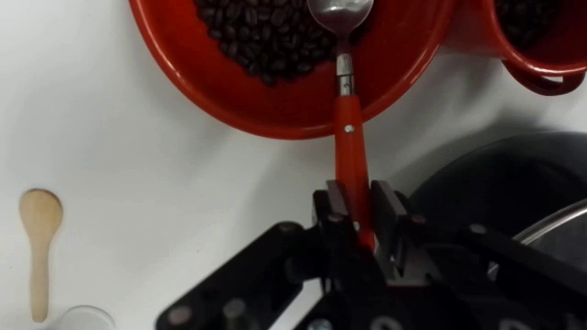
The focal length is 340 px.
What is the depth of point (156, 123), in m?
0.23
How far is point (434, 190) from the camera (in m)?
0.23
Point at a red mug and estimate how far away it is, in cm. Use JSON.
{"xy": [526, 68], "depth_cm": 14.9}
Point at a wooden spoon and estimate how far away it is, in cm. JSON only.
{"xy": [41, 210], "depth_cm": 25.1}
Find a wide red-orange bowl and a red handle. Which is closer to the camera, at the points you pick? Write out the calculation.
Wide red-orange bowl: at (284, 111), depth ≈ 20.7 cm
Red handle: at (349, 140), depth ≈ 17.2 cm
Comparison: 17.2 < 20.7
Closer: red handle
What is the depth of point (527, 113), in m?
0.25
